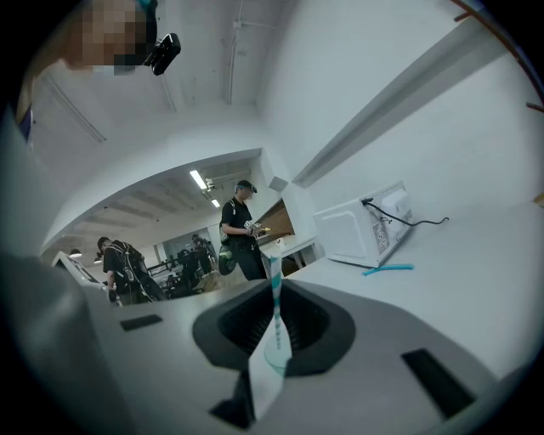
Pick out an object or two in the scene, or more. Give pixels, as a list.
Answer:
- teal-and-white striped straw [275, 302]

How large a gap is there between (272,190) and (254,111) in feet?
4.952

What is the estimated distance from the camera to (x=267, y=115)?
160.0 cm

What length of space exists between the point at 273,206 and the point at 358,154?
2.239m

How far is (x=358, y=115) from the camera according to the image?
60.4 cm

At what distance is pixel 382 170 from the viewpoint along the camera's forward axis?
70.4 centimetres

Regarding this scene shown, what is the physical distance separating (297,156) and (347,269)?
4.068 feet

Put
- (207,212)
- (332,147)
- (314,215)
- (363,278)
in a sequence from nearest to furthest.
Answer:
(363,278)
(314,215)
(332,147)
(207,212)

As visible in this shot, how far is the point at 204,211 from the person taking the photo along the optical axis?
4.465 meters

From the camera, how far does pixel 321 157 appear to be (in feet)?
3.770

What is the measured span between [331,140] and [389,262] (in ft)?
3.009

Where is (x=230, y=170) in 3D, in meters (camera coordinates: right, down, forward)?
(-1.337, -1.384, 3.491)

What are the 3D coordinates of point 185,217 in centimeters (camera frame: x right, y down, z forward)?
(-342.5, -3.0, 424.9)

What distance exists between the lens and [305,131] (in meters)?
1.076

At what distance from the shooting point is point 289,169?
158.5 cm

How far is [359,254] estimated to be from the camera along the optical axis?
40.8 centimetres

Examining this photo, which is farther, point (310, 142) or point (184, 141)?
point (184, 141)

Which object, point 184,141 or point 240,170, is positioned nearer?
point 184,141
